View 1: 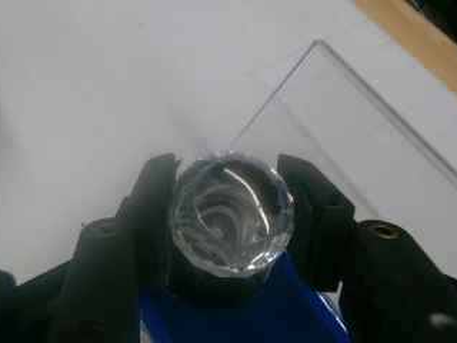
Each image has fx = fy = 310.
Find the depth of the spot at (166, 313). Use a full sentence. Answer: The camera sees the spot at (166, 313) at a depth of 0.146m.
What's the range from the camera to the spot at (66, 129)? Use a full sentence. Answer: The camera's distance to the spot at (66, 129) comes out to 0.189m.
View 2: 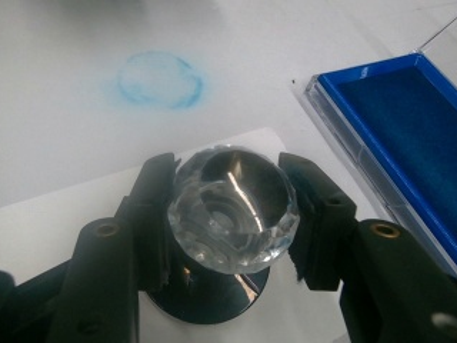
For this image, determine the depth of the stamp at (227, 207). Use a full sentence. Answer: The distance between the lens and the stamp at (227, 207) is 0.083m.
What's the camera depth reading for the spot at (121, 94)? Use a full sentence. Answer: The camera's distance to the spot at (121, 94) comes out to 0.165m.
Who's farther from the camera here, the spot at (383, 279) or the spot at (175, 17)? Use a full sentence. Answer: In terms of distance to the camera, between the spot at (383, 279) and the spot at (175, 17) the larger belongs to the spot at (175, 17).
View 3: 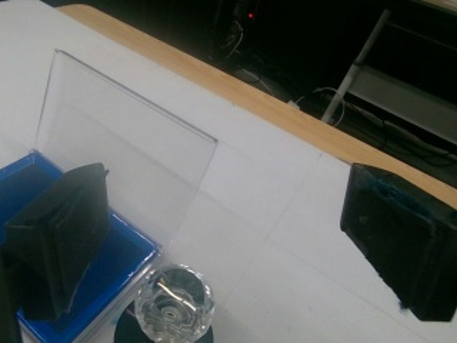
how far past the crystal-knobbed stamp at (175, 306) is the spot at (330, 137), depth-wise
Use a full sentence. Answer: How much farther the spot at (330, 137) is than the crystal-knobbed stamp at (175, 306) from the camera: 0.295m.
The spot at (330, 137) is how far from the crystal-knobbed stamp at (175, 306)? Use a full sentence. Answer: distance from the crystal-knobbed stamp at (175, 306) to the spot at (330, 137) is roughly 0.348m
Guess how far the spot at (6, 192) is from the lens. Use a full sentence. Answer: Along the camera's viewing axis, the spot at (6, 192) is 0.204m out.
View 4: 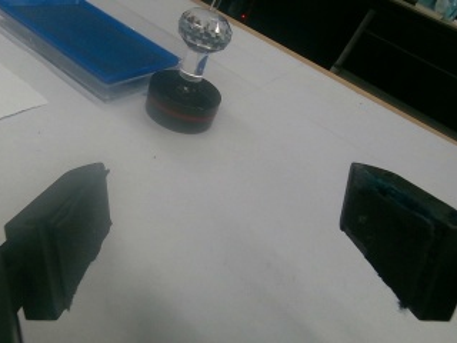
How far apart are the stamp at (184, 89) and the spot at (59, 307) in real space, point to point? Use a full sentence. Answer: The segment joining the stamp at (184, 89) and the spot at (59, 307) has a length of 0.168m.
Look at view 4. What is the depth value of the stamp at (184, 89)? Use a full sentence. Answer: The stamp at (184, 89) lies at roughly 0.209m from the camera.
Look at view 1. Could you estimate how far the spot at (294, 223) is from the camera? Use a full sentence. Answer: The spot at (294, 223) appears at a camera distance of 0.088m.
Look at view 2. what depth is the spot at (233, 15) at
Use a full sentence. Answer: Looking through the camera, the spot at (233, 15) is about 0.220m away.
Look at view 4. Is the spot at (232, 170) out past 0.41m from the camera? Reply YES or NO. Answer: NO
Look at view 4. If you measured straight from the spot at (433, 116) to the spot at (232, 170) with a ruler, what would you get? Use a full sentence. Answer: The spot at (433, 116) and the spot at (232, 170) sit about 1.648m from each other.
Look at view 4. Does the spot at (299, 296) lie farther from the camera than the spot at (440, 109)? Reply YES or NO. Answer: NO
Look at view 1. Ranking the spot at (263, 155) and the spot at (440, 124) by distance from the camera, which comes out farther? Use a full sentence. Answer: Of the spot at (263, 155) and the spot at (440, 124), the one farther from the camera is the spot at (440, 124).
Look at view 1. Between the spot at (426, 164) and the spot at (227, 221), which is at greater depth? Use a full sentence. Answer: Between the spot at (426, 164) and the spot at (227, 221), the more distant from the lens is the spot at (426, 164).
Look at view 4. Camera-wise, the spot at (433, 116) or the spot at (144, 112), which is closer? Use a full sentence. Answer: From the camera's viewpoint, the closer of the spot at (433, 116) and the spot at (144, 112) is the spot at (144, 112).
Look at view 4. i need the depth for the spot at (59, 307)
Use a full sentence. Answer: The depth of the spot at (59, 307) is 0.064m.
